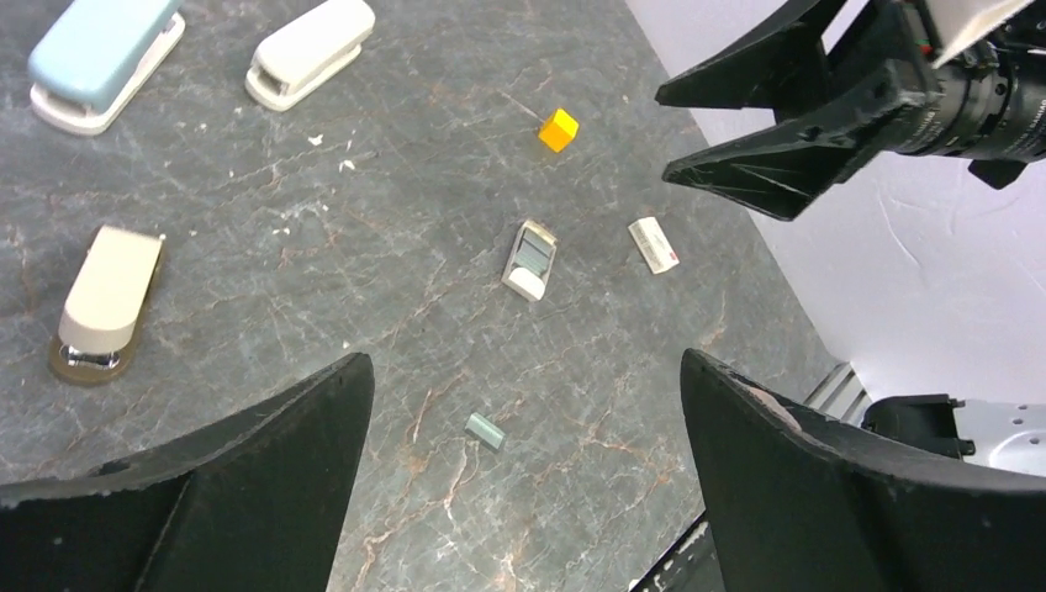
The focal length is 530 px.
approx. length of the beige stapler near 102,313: 6.5 centimeters
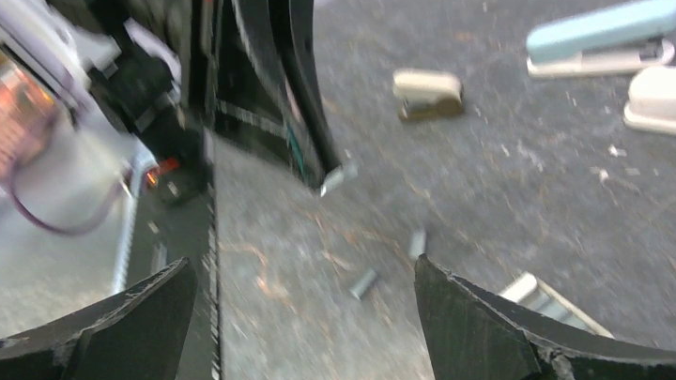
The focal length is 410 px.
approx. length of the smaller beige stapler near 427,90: 6.2 centimeters
